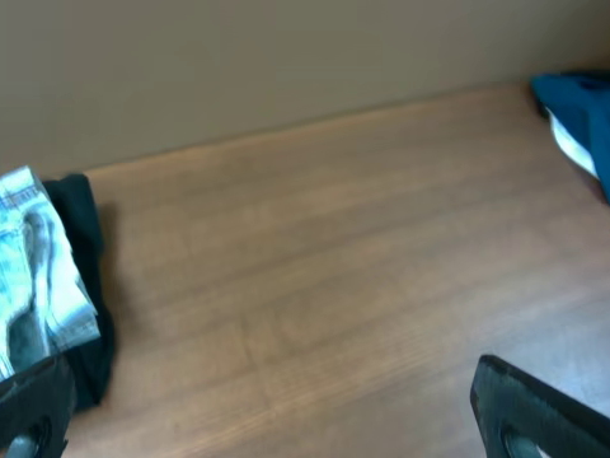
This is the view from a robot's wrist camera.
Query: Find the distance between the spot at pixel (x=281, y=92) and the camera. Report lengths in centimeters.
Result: Depth: 56.9 cm.
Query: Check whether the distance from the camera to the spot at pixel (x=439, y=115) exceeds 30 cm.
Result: yes
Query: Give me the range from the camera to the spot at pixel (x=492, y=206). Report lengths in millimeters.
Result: About 530 mm from the camera.
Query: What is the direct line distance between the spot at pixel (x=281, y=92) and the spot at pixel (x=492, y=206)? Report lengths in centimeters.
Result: About 31.3 cm apart.
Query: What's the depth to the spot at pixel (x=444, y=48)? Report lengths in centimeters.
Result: Maybe 64.0 cm.
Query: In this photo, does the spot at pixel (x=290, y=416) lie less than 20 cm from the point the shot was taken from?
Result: no
